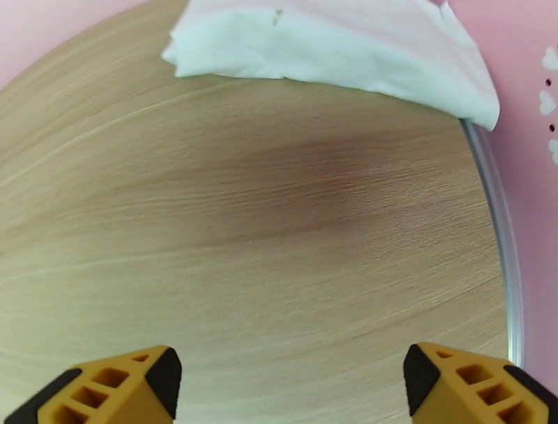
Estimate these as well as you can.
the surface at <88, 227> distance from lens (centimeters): 19.9
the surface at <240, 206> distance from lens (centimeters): 20.6
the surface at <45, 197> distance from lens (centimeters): 20.4
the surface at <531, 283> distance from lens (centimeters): 22.5
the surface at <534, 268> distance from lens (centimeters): 22.1
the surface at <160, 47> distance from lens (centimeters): 23.7
